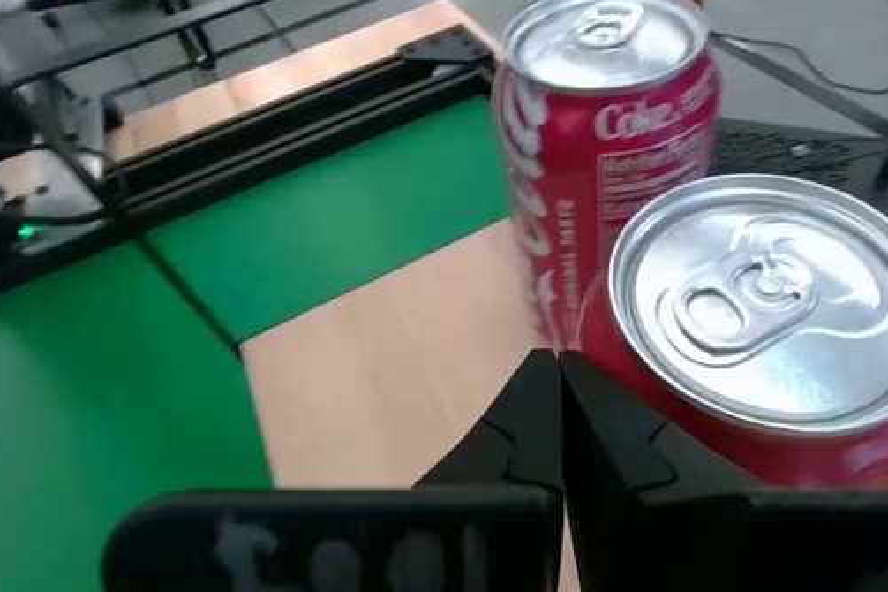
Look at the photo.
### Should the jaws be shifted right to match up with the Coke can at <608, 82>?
yes

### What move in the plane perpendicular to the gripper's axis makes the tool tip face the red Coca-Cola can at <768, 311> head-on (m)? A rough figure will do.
right 0.04 m, up 0.01 m

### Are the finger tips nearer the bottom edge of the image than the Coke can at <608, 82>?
yes

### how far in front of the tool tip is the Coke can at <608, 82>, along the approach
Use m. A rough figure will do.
approx. 0.05 m

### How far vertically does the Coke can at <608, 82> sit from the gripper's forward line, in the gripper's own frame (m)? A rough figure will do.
up 0.05 m

